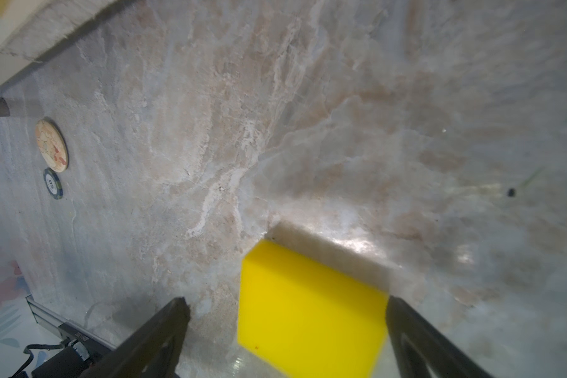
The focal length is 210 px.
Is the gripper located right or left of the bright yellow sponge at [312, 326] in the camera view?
left

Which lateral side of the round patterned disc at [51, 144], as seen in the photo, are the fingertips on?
right

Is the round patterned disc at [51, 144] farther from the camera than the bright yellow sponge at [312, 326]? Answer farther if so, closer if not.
farther

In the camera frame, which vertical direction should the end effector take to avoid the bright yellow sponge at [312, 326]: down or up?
up

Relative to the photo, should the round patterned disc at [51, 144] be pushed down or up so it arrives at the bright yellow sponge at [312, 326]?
down

